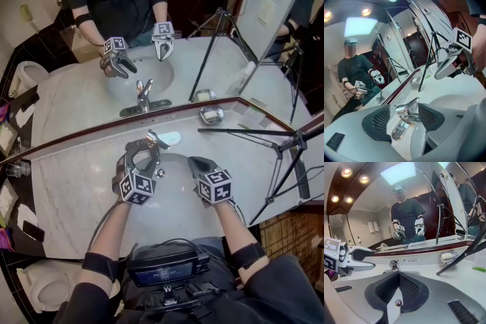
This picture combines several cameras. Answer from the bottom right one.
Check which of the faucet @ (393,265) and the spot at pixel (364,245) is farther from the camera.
The spot at pixel (364,245)
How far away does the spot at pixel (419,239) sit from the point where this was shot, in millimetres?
Approx. 861 millimetres
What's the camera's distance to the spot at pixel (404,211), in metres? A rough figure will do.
Approx. 0.78 metres
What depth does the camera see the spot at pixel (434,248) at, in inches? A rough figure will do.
Approx. 11 inches
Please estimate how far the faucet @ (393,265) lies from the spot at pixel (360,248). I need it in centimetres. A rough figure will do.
Approx. 19 centimetres
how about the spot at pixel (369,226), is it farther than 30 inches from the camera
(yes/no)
Yes
